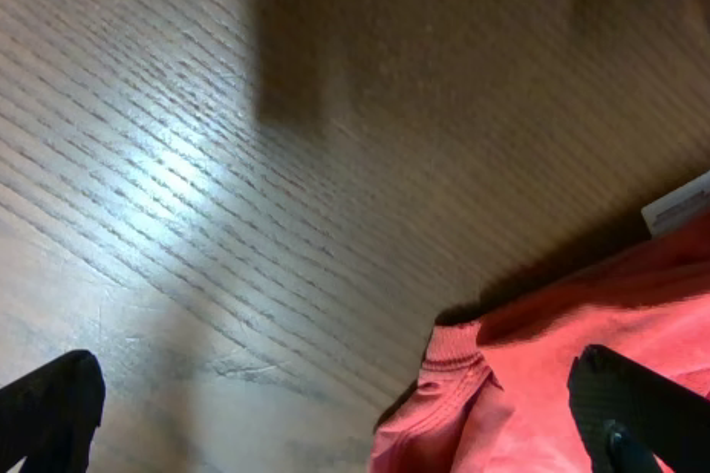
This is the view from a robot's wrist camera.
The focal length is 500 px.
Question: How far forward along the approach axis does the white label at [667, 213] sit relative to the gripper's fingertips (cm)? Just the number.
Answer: 8.3

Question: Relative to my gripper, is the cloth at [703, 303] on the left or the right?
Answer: right

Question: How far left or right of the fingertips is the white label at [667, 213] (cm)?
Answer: right by 11.7

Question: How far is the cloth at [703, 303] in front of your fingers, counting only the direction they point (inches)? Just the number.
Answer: 2.1

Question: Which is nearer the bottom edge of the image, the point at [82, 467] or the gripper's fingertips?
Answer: the point at [82, 467]

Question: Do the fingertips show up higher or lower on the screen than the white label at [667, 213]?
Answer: lower

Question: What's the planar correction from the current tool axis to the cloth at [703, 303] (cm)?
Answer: right by 11.5; down by 2.5

